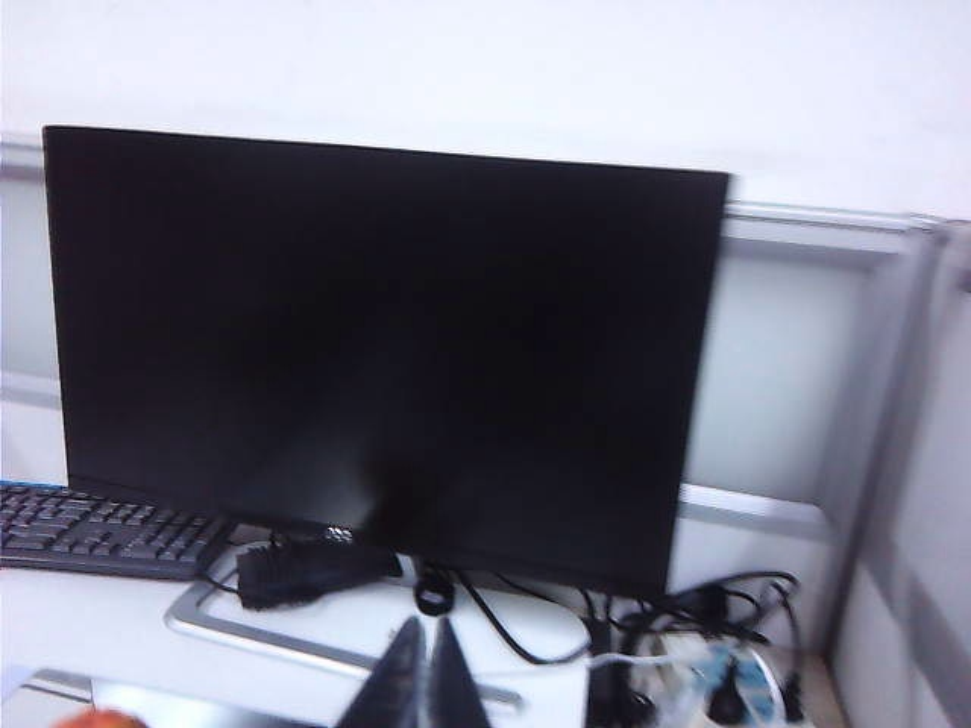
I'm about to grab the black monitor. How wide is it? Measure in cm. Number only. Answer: 31.6
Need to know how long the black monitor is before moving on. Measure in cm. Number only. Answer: 53.2
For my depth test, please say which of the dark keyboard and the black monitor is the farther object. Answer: dark keyboard
